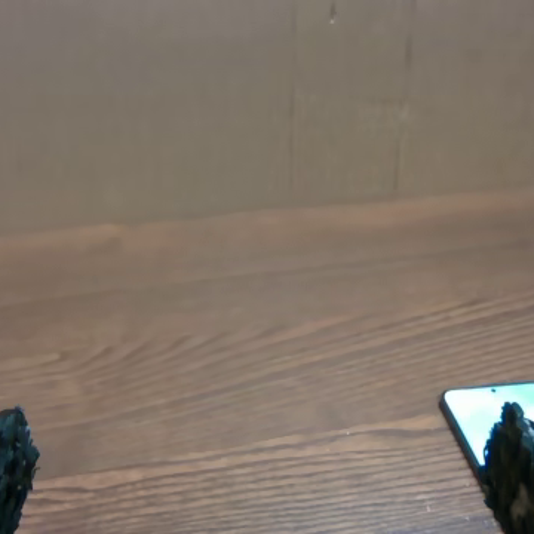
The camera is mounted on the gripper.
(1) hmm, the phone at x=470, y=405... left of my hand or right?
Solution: right
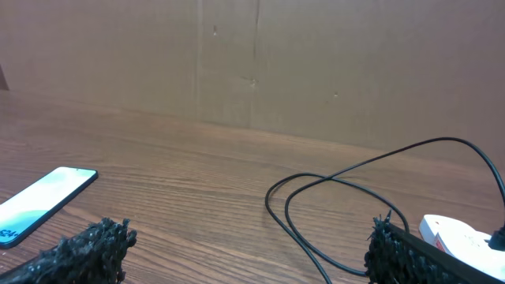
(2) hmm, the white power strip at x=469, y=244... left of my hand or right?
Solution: right
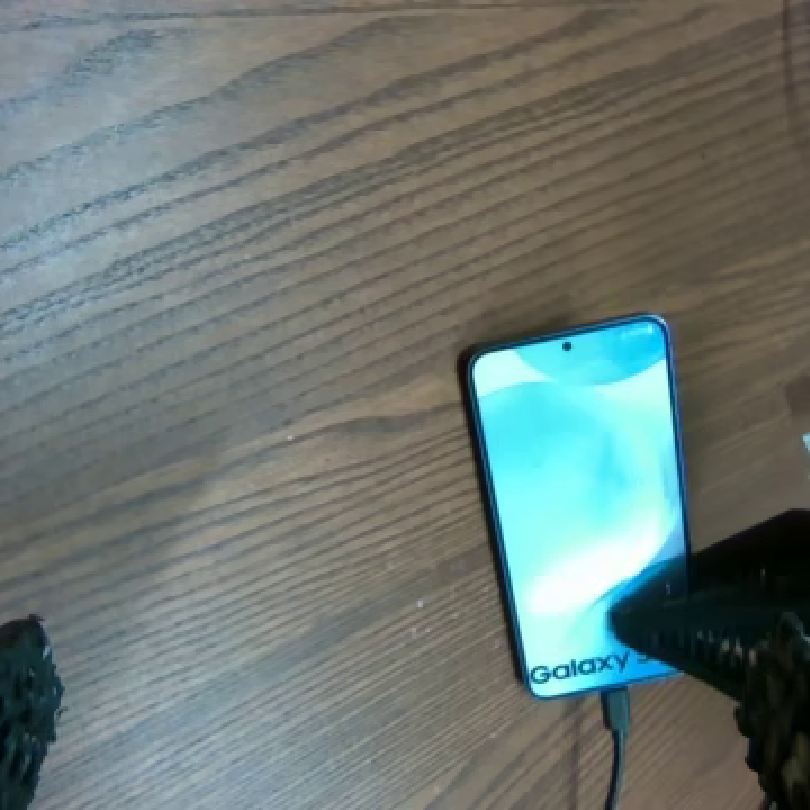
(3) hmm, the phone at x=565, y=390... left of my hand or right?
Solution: right
